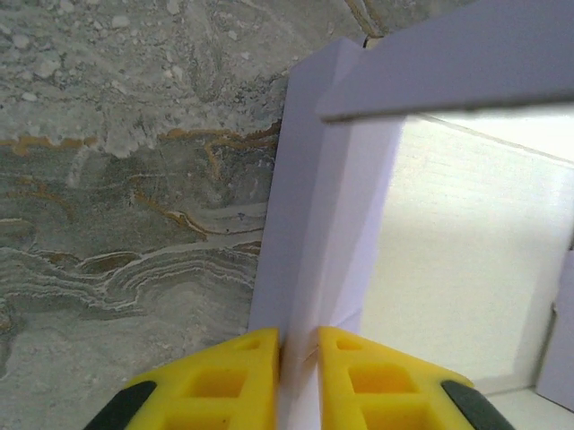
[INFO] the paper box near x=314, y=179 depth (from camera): 0.09 meters
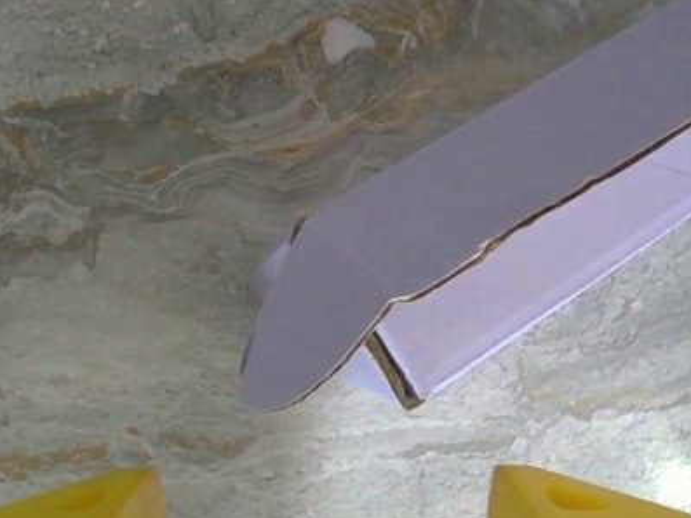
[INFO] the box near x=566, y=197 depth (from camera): 0.13 meters
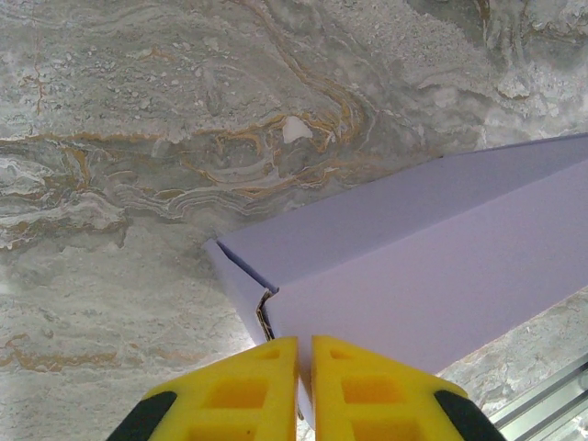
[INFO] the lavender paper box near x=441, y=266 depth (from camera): 0.12 meters
